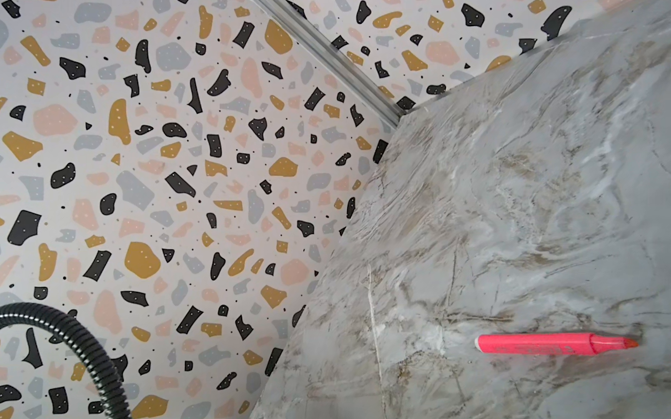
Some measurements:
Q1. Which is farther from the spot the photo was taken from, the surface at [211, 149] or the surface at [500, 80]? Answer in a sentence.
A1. Comparing how far the surface at [211, 149] and the surface at [500, 80] are from the camera, the farther is the surface at [211, 149].

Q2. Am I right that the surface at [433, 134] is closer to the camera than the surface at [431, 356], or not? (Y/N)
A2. N

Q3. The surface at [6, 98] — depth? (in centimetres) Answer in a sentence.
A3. In this image, the depth of the surface at [6, 98] is roughly 61.1 centimeters.

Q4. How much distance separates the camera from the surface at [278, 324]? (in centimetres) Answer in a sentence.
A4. In this image, the depth of the surface at [278, 324] is roughly 76.3 centimeters.

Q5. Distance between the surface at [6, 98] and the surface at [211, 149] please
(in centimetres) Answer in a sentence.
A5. The straight-line distance between the surface at [6, 98] and the surface at [211, 149] is 33.4 centimeters.

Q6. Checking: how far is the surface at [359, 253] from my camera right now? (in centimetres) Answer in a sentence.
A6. The surface at [359, 253] has a depth from the camera of 66.2 centimeters.

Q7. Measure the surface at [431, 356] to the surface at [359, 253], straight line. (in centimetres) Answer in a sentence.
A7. The surface at [431, 356] and the surface at [359, 253] are 28.0 centimeters apart.

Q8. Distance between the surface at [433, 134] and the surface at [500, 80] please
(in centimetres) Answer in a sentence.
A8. The real-world distance between the surface at [433, 134] and the surface at [500, 80] is approximately 12.8 centimeters.

